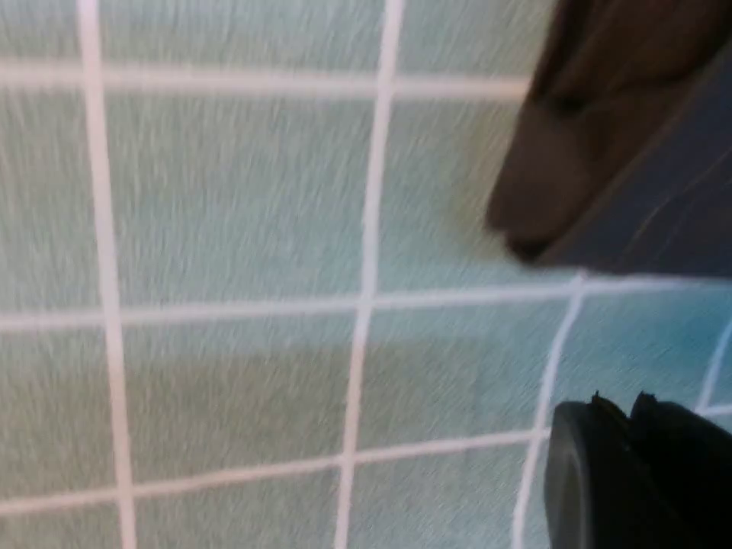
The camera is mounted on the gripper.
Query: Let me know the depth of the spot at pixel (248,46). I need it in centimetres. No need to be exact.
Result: Close to 12 centimetres.
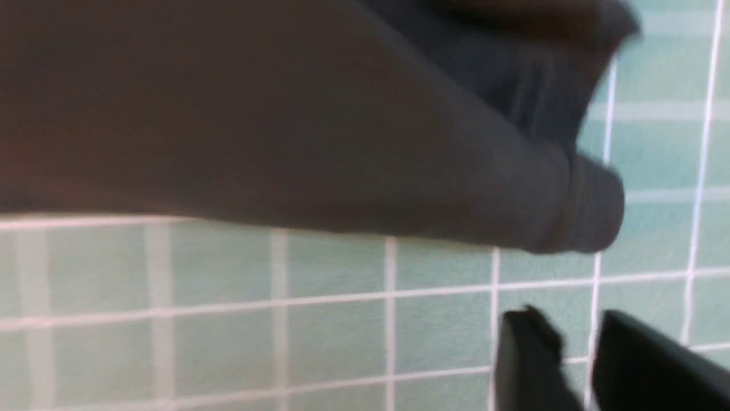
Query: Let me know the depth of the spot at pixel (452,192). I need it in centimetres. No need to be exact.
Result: Close to 22 centimetres.
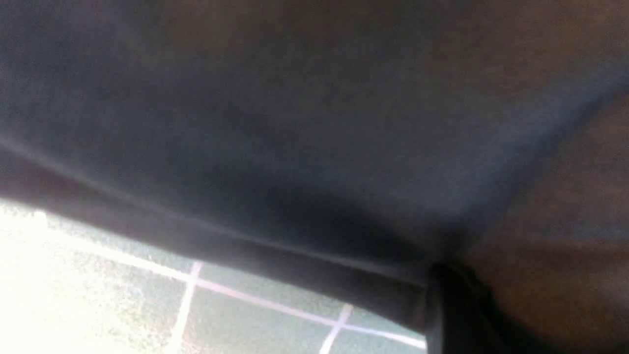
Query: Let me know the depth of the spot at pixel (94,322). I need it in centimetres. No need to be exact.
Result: Close to 15 centimetres.
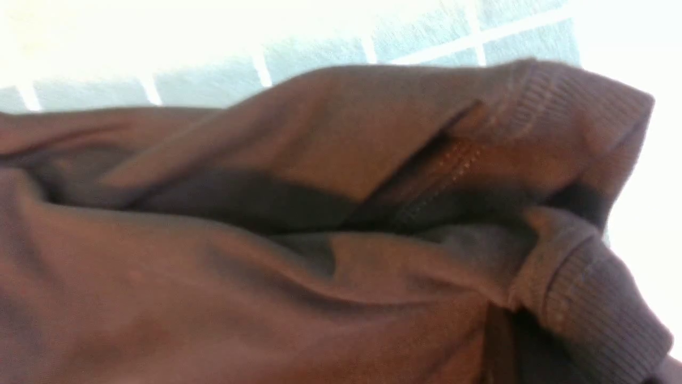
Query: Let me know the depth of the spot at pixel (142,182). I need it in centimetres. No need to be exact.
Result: Close to 18 centimetres.
